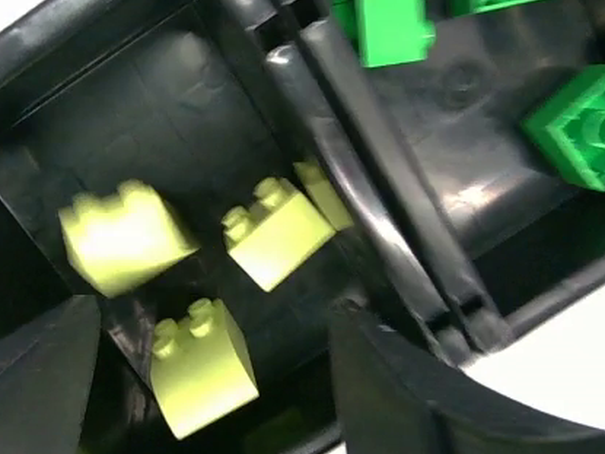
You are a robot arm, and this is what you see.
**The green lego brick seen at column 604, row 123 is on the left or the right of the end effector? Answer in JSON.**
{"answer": "right"}

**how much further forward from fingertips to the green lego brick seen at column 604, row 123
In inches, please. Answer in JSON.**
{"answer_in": 3.0}

